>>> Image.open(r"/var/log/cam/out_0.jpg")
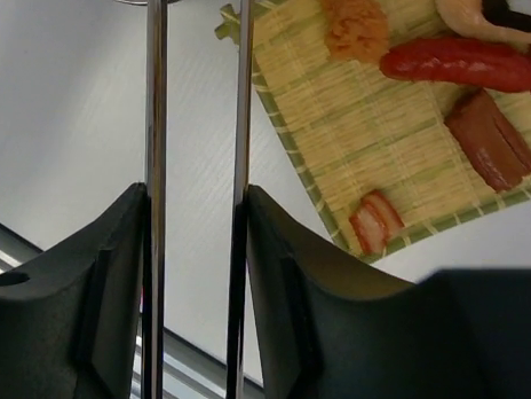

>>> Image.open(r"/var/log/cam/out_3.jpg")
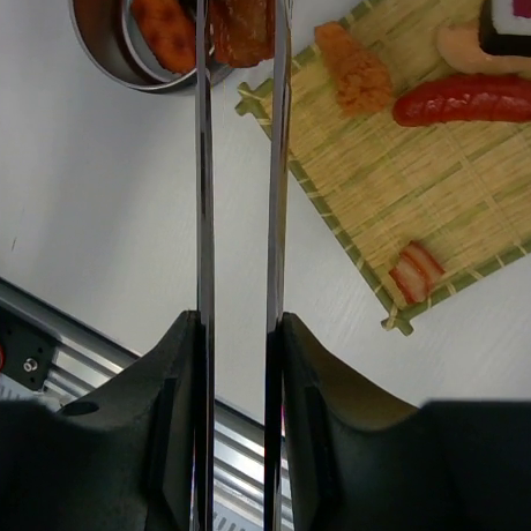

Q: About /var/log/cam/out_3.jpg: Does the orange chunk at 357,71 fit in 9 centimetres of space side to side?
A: yes
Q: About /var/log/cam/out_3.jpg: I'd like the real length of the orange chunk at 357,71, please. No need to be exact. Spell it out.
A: six centimetres
